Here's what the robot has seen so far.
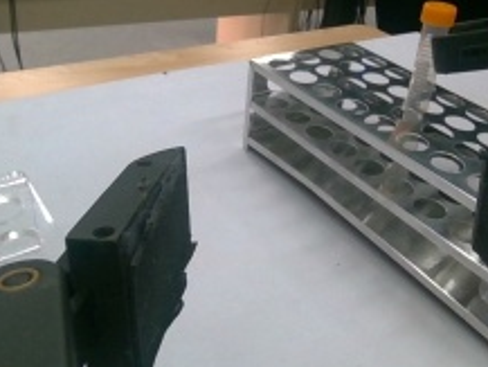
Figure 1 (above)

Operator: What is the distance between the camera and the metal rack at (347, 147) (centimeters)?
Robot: The camera is 30.3 cm from the metal rack at (347, 147).
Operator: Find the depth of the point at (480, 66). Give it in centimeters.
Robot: 27.4 cm, roughly.
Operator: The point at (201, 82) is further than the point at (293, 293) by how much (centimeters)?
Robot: The gap is 21.1 cm.
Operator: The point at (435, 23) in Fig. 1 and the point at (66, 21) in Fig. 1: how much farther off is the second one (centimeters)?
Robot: I'd say 122.2 cm.
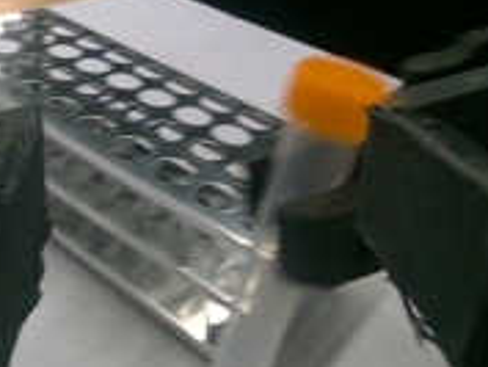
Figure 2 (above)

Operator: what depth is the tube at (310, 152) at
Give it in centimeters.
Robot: Roughly 13.2 cm from the viewpoint.
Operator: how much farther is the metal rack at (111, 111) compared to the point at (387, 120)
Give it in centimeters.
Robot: Something like 18.2 cm.
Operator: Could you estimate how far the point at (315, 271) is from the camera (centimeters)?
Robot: Around 14.0 cm.
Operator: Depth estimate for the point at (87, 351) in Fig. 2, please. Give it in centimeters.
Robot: Estimated at 25.8 cm.
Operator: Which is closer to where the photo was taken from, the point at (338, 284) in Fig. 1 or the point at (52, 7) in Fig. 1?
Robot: That would be the point at (338, 284) in Fig. 1.
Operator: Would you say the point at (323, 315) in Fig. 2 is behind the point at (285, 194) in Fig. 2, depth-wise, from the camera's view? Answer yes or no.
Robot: Yes
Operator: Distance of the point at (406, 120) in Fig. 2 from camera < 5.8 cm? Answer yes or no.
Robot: No
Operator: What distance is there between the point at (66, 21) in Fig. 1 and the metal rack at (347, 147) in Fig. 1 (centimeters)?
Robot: Best guess: 143.5 cm.
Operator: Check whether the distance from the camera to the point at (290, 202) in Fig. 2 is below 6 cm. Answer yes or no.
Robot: No
